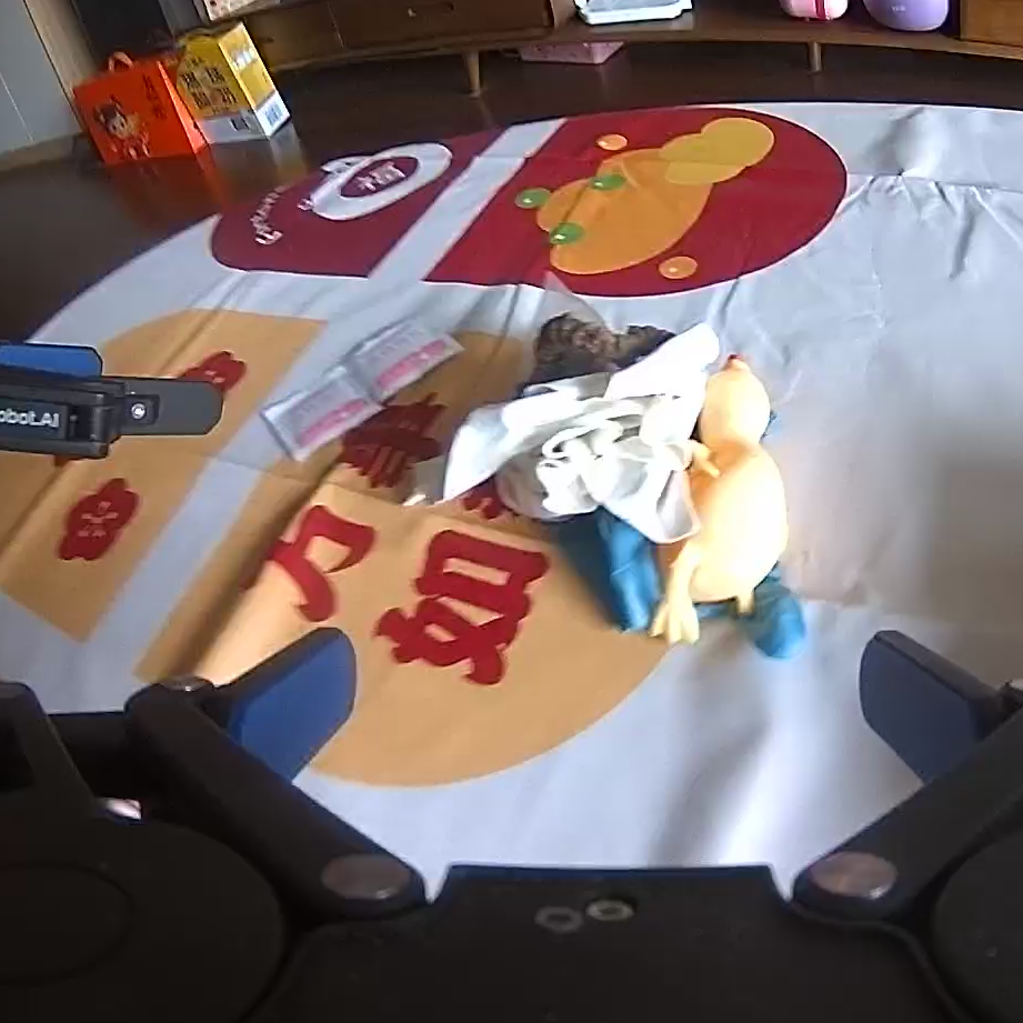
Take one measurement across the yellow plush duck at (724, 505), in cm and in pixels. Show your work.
Physical span ≈ 3.4 cm
Opposite edges: (691, 496), (787, 524)
Span in pixels = √((787 − 691)² + (524 − 496)²) = 100 px
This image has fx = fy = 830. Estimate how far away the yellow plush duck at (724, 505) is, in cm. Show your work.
Distance = focal length × physical span / span in pixels = 830 × 3.4 / 100 = 28.2 cm
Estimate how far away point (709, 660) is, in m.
0.27
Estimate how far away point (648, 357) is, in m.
0.29
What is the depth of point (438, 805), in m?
0.25
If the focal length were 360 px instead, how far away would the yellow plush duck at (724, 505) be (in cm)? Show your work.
Distance = focal length × physical span / span in pixels = 360 × 3.4 / 100 = 12.2 cm
